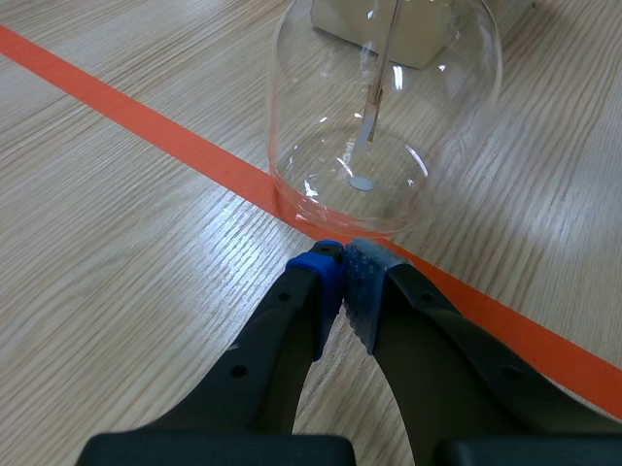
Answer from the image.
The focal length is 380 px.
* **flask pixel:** (419,147)
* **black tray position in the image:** black tray not found
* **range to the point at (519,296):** 169 mm
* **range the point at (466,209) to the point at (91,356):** 181 mm
